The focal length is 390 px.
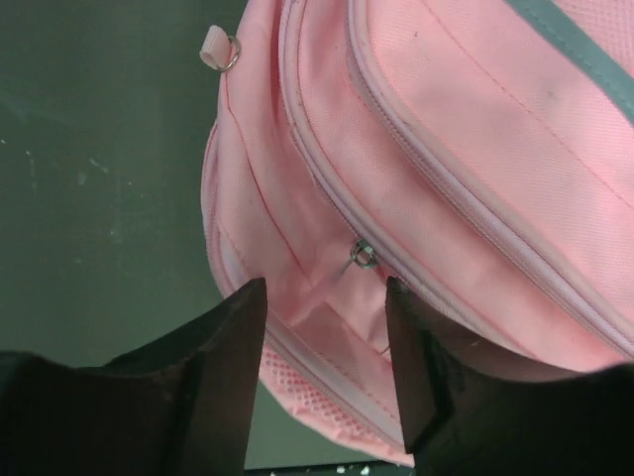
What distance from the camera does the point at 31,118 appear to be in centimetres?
19.5

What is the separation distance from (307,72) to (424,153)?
0.182 ft

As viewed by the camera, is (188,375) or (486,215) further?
(486,215)

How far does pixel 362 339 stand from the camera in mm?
161

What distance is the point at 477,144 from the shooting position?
155 mm

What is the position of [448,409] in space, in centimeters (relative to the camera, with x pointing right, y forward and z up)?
(2.3, 7.0, -3.1)

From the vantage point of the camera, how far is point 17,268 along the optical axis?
20.3 centimetres

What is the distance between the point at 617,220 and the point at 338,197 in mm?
114

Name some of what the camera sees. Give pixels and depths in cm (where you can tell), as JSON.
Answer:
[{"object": "metal zip ring", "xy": [363, 256]}, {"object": "bag", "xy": [475, 149], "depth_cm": 15.5}]

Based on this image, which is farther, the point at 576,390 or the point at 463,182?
the point at 463,182

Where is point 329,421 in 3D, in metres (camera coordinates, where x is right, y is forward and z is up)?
(0.003, 0.165, -0.078)

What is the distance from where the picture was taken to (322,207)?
0.160 m

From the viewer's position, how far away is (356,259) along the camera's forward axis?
0.157m

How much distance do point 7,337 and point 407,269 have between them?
21.6 centimetres

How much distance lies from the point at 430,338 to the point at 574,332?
0.353 feet

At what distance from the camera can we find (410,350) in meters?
0.100

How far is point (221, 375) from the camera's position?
0.086 m

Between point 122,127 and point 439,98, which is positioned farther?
point 122,127
